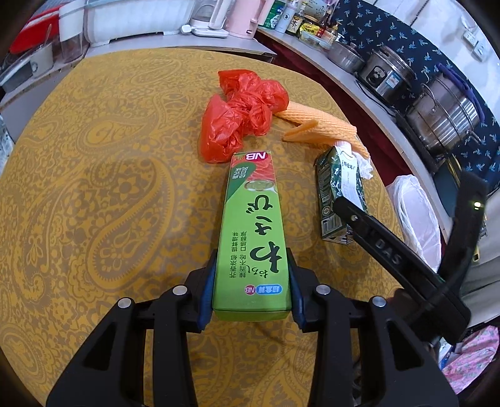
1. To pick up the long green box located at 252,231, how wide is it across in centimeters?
3.8 cm
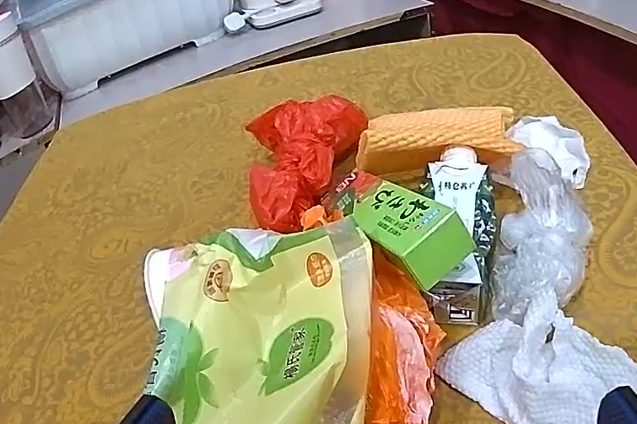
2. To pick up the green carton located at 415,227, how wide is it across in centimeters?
4.0 cm
